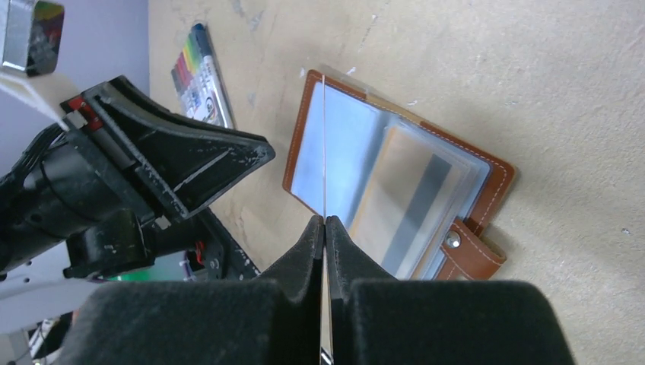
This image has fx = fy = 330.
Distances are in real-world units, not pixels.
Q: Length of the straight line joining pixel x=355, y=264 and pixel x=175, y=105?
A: 0.491 m.
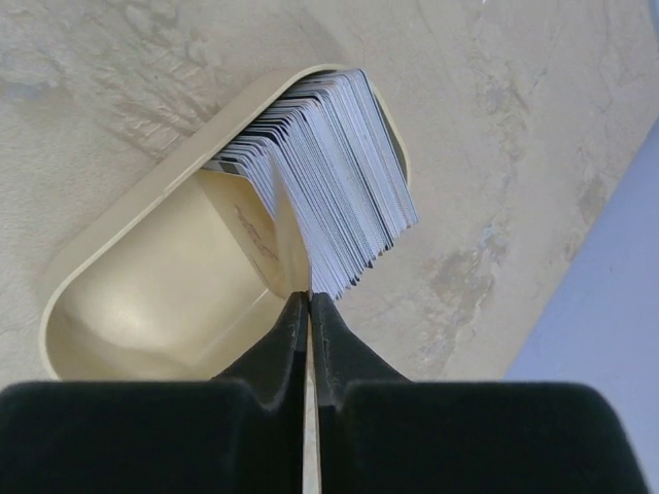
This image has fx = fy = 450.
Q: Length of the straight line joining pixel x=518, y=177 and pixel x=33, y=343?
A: 0.355 m.
